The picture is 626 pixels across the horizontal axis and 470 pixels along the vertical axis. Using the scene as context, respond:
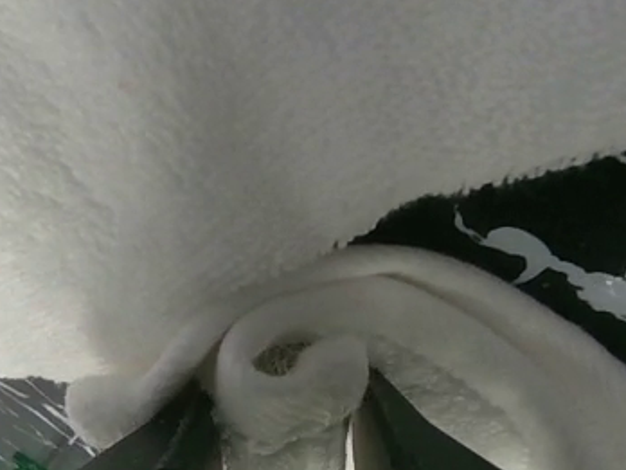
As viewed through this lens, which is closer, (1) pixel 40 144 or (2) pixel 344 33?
(2) pixel 344 33

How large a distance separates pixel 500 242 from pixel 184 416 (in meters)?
0.058

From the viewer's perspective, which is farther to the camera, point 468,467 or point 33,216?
point 33,216

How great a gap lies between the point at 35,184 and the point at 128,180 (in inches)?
0.79

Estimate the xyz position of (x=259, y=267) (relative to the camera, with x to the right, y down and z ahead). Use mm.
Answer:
(-9, 5, 117)

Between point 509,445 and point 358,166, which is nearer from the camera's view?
point 358,166

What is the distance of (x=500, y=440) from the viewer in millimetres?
125

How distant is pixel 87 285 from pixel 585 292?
0.088 metres

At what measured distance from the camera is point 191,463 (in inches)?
3.82

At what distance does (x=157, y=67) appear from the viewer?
9.8cm

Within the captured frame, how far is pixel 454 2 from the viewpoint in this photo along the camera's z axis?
85mm

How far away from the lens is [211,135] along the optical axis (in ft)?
0.336

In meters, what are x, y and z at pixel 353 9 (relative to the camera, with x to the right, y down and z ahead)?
(0.005, -0.027, 0.089)

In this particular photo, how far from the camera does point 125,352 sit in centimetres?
14.1

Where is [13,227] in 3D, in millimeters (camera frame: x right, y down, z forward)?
(-55, -1, 129)

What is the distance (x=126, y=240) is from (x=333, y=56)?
0.050m

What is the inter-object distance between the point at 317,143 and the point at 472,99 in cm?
2.2

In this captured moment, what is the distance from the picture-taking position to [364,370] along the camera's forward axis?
0.394 ft

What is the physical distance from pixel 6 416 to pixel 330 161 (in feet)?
1.251

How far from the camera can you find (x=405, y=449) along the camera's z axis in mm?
95

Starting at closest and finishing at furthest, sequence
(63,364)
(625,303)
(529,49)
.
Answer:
1. (529,49)
2. (625,303)
3. (63,364)

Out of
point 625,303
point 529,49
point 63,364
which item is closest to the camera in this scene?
point 529,49

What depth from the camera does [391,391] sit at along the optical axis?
123 mm
